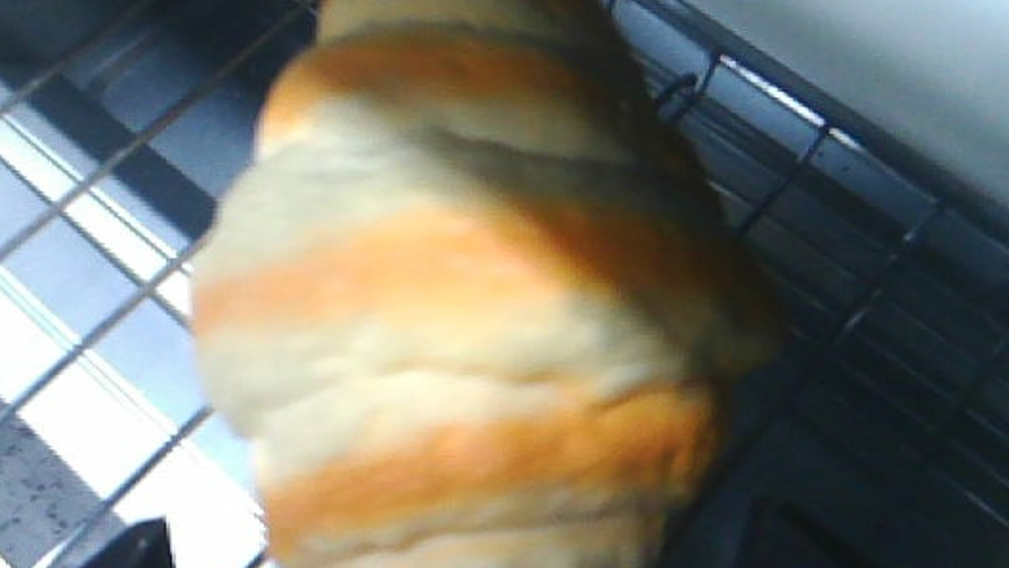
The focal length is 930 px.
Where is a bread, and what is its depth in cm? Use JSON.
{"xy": [457, 362], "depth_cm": 10.8}
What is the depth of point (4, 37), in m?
0.219
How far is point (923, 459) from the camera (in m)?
0.216
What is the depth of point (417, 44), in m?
0.127
